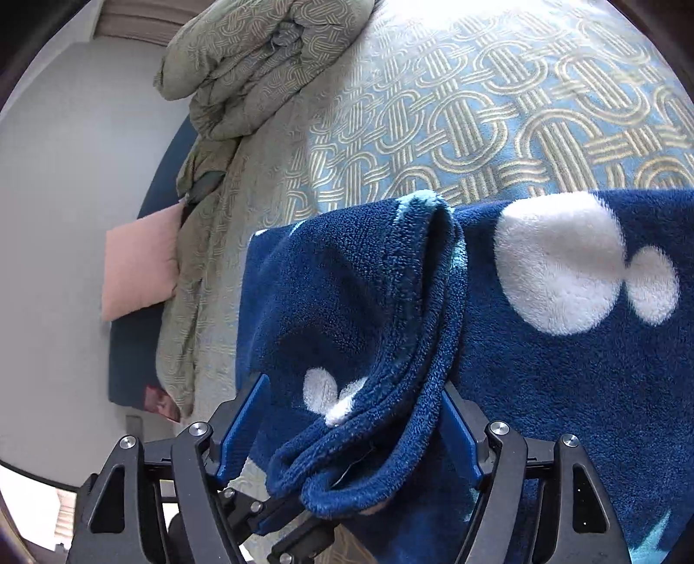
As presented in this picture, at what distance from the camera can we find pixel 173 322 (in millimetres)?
675

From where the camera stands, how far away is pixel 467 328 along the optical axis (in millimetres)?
112

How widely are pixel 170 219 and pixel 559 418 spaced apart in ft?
3.656

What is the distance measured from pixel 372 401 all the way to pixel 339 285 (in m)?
0.061

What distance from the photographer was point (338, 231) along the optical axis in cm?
13.5

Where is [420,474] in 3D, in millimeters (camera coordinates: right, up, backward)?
(36, -84, -109)

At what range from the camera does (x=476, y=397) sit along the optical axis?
4.02 inches

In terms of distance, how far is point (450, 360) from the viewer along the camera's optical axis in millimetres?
104

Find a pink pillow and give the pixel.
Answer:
[139,269]

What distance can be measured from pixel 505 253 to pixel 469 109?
14.7 centimetres

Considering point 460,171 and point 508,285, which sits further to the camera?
point 460,171

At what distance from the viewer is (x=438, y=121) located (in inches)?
7.09

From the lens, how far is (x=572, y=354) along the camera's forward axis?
0.254 ft

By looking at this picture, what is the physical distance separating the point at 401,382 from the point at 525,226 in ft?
0.278

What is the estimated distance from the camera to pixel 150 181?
925mm

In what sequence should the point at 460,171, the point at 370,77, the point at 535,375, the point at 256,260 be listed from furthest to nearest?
the point at 370,77 → the point at 256,260 → the point at 460,171 → the point at 535,375

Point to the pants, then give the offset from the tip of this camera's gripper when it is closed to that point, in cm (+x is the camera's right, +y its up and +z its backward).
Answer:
(542, 347), offset (7.8, 1.9, 4.1)

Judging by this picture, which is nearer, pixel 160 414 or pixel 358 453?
pixel 358 453

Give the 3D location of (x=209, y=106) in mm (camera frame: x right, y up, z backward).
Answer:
(-431, 614, -578)
